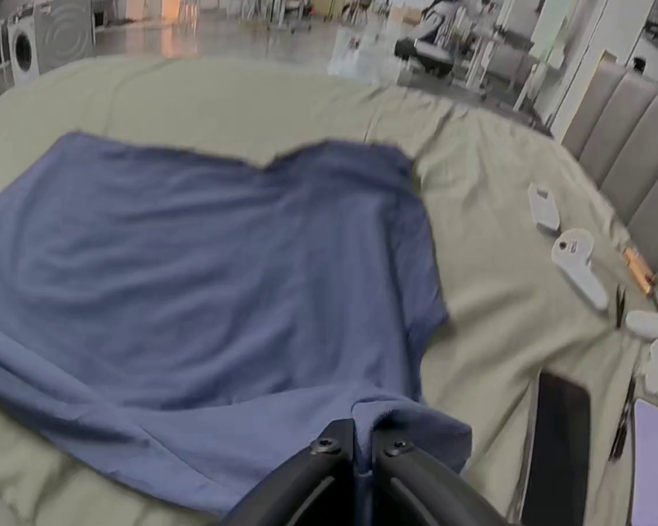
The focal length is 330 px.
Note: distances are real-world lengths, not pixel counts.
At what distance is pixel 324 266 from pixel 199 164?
24.1 centimetres

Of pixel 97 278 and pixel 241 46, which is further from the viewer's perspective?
pixel 241 46

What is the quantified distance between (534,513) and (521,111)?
4090 millimetres

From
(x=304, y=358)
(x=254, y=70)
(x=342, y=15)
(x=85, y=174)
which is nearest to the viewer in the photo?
(x=304, y=358)

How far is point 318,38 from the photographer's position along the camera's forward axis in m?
4.100

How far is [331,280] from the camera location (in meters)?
0.319

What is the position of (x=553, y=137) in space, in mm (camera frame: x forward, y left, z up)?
(2580, -2157, 1288)

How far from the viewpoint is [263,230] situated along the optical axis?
14.20 inches

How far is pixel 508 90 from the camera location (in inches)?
149.44

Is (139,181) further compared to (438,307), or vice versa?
(139,181)

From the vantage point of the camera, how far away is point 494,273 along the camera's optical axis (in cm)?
36.7

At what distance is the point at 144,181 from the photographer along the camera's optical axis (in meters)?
0.393

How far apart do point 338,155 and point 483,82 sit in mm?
4568

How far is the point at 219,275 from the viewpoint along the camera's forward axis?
307 millimetres

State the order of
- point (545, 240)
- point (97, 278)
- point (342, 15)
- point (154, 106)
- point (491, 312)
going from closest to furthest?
1. point (97, 278)
2. point (491, 312)
3. point (545, 240)
4. point (154, 106)
5. point (342, 15)

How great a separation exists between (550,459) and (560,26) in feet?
13.077

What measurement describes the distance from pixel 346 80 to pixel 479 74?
3.731 m

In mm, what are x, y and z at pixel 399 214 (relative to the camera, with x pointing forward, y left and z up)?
(400, -87, 60)

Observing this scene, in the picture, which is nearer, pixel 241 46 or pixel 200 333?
pixel 200 333

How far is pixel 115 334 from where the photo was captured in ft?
0.799

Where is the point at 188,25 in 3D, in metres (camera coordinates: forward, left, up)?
(4.504, 2.540, 4.142)

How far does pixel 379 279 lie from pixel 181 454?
8.86 inches

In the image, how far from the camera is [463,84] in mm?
3277
